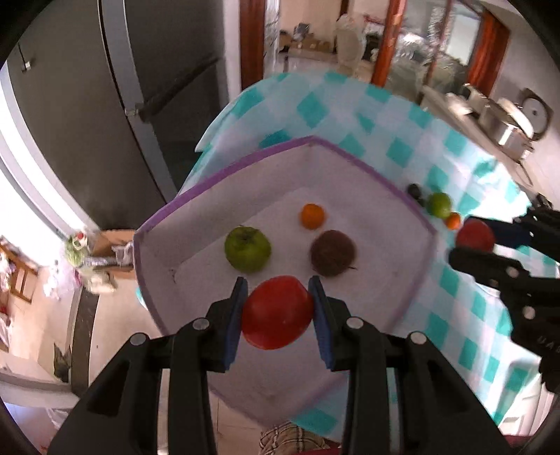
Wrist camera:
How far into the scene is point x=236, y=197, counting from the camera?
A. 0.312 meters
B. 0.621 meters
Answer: A.
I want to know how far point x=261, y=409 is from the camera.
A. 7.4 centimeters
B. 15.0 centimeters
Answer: B.
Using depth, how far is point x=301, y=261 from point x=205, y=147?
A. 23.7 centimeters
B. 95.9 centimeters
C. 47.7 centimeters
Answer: A.
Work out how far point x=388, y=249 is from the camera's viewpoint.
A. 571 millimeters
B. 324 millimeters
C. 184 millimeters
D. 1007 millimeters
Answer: B.
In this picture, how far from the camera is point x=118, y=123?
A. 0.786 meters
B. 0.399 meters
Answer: B.
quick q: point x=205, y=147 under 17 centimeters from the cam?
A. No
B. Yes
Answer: A.
